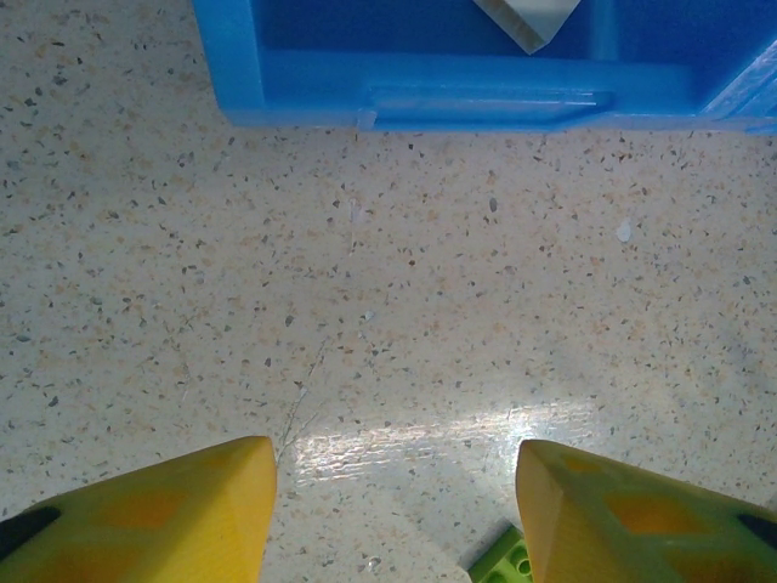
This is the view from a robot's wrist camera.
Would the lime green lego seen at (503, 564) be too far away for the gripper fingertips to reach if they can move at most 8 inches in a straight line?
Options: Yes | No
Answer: No
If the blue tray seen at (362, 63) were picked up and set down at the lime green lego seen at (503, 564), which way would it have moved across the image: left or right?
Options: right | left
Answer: right
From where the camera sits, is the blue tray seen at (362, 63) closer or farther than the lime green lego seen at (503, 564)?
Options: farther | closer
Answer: closer
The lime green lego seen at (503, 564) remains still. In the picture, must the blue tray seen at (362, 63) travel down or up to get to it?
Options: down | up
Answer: down
